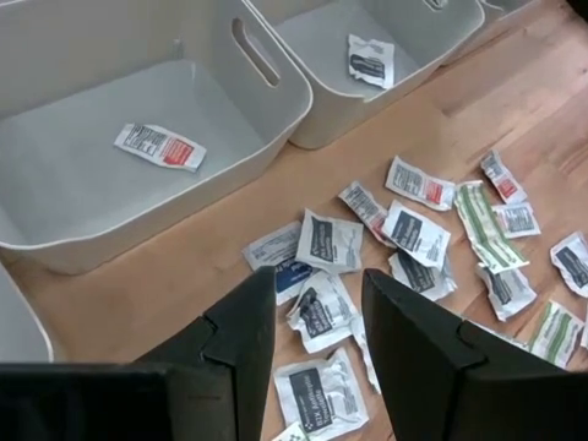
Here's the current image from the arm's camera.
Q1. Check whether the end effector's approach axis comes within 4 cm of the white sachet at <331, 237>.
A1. nope

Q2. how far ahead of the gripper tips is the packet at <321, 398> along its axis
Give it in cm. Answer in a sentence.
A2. The forward distance from the fingertips along the tool axis to the packet at <321, 398> is 10.7 cm.

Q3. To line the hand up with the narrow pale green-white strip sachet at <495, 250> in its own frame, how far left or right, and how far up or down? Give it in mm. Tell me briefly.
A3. It's 168 mm right and 81 mm down.

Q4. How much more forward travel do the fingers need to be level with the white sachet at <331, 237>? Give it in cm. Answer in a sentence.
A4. In the pointing direction, the distance still to close between the jaws and the white sachet at <331, 237> is 18.6 cm.

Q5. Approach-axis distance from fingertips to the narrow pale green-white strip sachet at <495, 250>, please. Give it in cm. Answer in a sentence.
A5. In the pointing direction, the distance still to close between the jaws and the narrow pale green-white strip sachet at <495, 250> is 21.4 cm.

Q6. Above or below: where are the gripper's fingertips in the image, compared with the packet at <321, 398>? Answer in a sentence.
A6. In the image, the gripper's fingertips are above the packet at <321, 398>.

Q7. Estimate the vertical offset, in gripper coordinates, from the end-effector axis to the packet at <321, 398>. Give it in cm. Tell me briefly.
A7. The gripper should go 14.0 cm down.

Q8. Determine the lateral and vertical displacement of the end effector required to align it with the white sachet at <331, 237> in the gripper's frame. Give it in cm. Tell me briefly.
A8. Move 2.3 cm right and 5.8 cm down.

